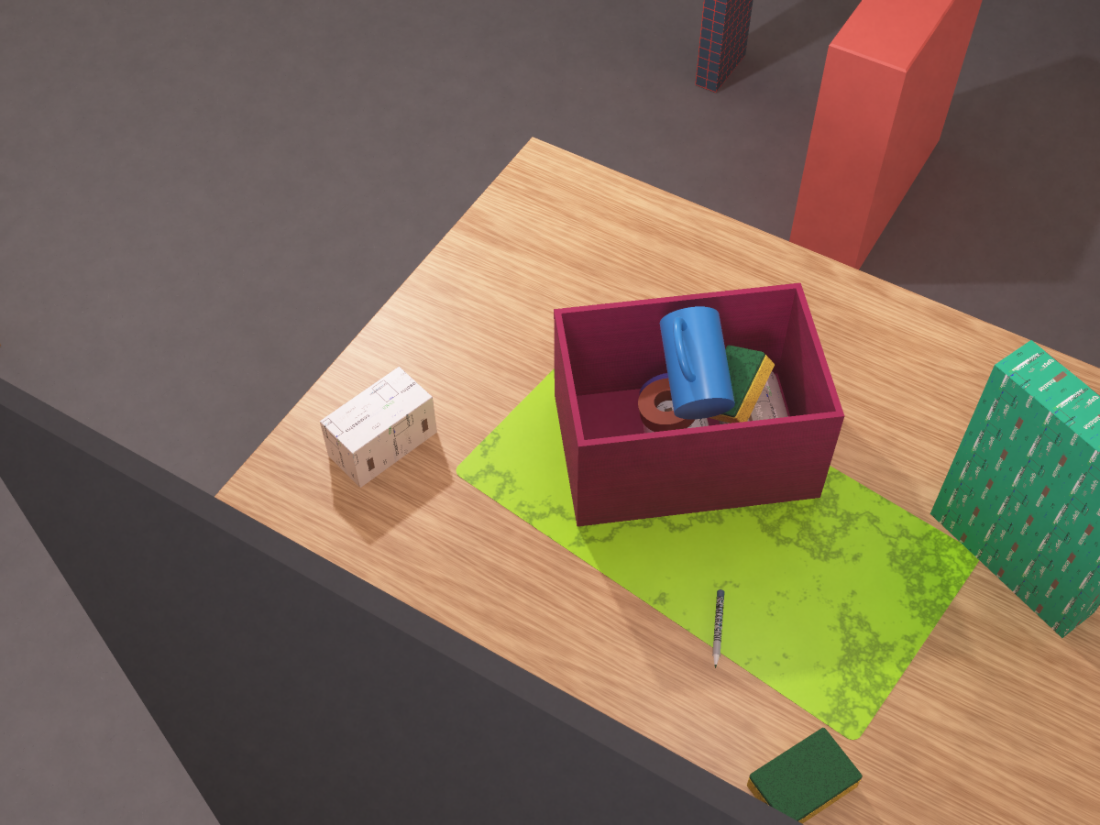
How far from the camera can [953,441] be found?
1646mm

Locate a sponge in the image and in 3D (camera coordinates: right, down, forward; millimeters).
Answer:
(806, 777), at (266, 380, 1362)

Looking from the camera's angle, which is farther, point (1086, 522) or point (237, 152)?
point (237, 152)

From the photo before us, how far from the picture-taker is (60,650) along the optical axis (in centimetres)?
247.7

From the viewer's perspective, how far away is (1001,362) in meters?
1.347

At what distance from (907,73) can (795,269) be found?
0.911 m

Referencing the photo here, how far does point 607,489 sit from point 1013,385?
459mm

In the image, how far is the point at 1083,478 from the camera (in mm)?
1320

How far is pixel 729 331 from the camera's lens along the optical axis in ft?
5.321

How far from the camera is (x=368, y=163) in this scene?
3.248 meters

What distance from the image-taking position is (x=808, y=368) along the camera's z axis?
5.103ft

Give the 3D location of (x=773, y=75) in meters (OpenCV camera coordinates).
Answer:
(0.585, -0.882, 3.431)

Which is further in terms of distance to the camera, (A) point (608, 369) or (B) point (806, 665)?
(A) point (608, 369)

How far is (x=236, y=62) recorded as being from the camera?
136.91 inches

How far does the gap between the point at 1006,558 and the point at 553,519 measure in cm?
52.6

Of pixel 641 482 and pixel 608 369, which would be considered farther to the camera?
pixel 608 369

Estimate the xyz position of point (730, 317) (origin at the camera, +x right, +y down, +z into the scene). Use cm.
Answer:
(22.0, -11.6, 160.0)

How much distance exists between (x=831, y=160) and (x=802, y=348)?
51.47 inches
